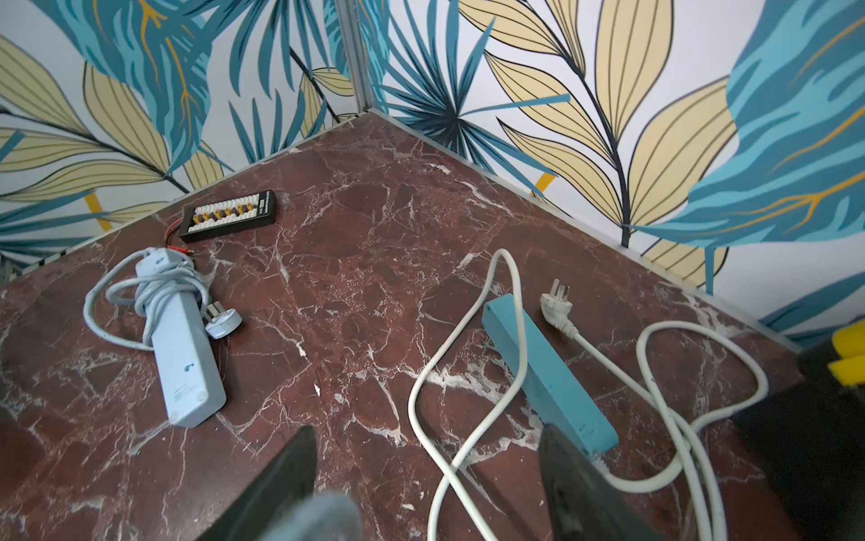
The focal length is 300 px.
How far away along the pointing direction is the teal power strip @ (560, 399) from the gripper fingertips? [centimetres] 13.0 cm.
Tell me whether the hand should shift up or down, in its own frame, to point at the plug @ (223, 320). Down.
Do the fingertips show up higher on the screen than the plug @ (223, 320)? No.
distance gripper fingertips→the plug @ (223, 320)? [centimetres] 36.6 cm.
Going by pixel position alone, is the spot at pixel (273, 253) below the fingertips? No.
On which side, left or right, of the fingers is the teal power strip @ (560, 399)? Right.
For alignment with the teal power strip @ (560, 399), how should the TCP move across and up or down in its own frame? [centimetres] 11.8 cm right, then 13.0 cm down.
